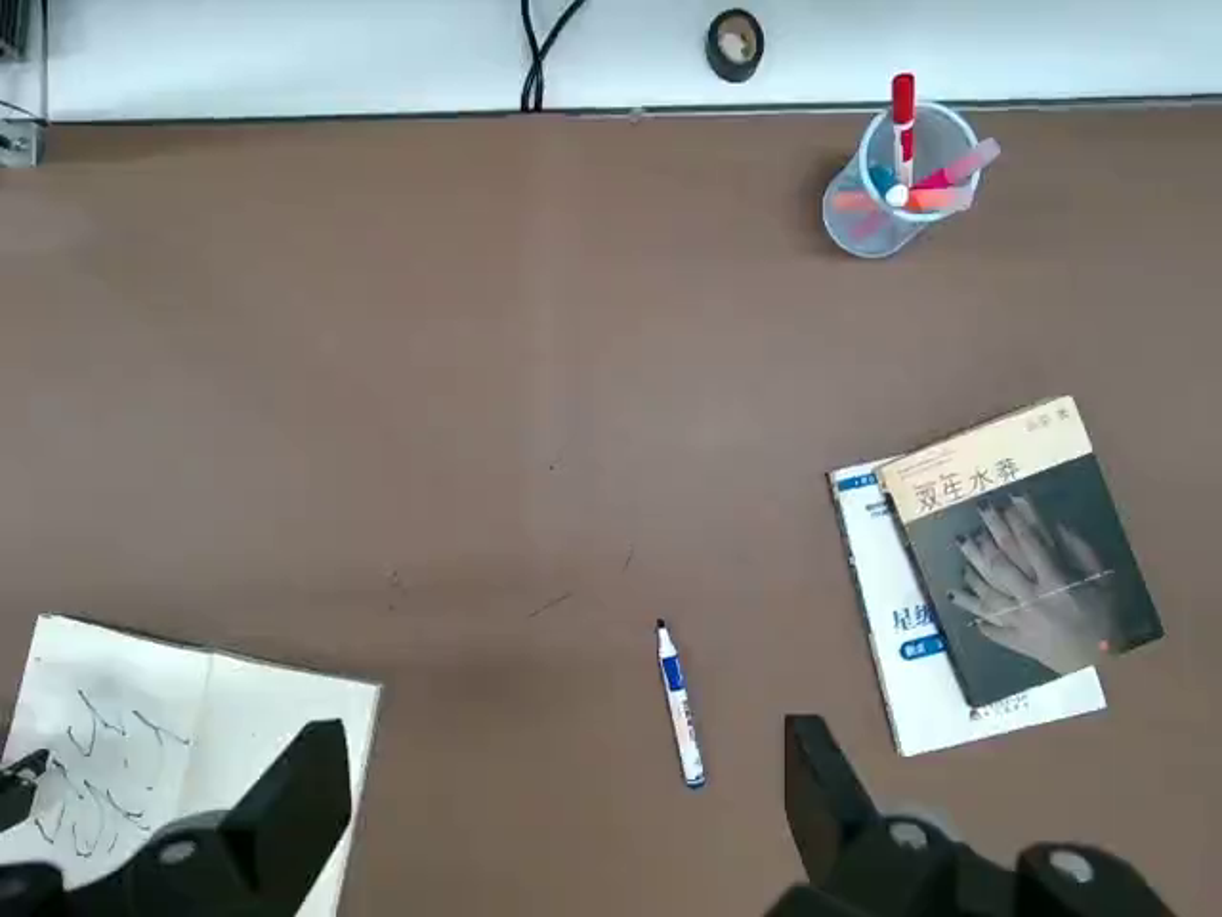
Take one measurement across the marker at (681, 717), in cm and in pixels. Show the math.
Physical size: about 13.6 cm
Endpoints: (661, 621), (696, 787)
Size in the image = sqrt((696 - 661)^2 + (787 - 621)^2) = 170 px
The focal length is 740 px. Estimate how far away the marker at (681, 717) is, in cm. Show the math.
Distance = focal length * physical size / size in the image = 740 * 13.6 / 170 = 59.2 cm
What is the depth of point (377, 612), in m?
0.610
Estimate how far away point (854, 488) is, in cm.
60.5
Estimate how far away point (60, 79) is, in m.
0.634
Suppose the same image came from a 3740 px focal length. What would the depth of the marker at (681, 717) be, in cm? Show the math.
Distance = focal length * physical size / size in the image = 3740 * 13.6 / 170 = 299.2 cm
